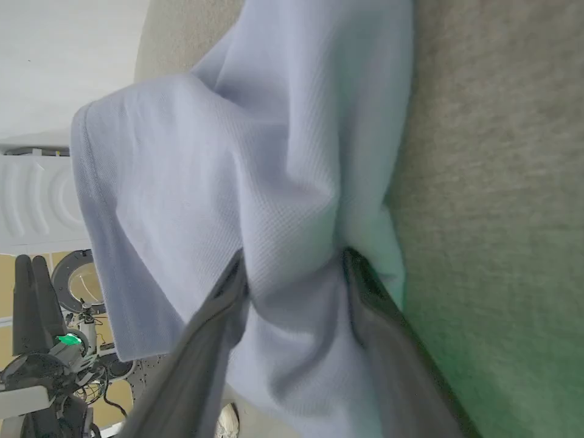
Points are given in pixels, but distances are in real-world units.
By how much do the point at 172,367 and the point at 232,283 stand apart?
1.11 inches

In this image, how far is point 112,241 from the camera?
0.201 m

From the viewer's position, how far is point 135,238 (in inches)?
7.52

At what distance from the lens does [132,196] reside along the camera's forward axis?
0.609ft

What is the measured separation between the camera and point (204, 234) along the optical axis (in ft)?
0.455

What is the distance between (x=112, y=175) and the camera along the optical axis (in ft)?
0.635

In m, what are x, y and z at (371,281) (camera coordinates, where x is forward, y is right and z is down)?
(0.082, 0.022, 0.017)

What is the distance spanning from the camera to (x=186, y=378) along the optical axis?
6.4cm

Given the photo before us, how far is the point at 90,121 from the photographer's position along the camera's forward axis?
190mm

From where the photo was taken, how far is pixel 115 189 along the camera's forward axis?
19.5cm

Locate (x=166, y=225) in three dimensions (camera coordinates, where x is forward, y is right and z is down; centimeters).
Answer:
(16.3, -6.7, 0.4)

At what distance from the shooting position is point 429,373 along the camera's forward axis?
6.1cm

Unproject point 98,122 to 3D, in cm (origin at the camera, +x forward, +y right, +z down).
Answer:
(18.8, -12.1, -6.0)
